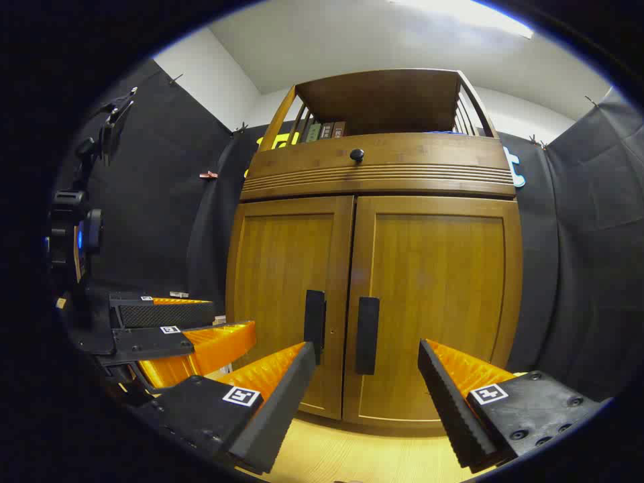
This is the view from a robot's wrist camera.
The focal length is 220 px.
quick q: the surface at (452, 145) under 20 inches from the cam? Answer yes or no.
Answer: Yes
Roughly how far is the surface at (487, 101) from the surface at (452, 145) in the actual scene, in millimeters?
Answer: It comes to 1410 millimeters.
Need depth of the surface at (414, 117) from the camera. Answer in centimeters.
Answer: Looks like 66.3 centimeters.
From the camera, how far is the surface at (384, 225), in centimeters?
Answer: 33.3 centimeters or so.
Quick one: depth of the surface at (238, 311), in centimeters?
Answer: 41.4 centimeters, roughly.
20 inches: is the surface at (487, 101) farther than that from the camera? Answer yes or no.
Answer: Yes
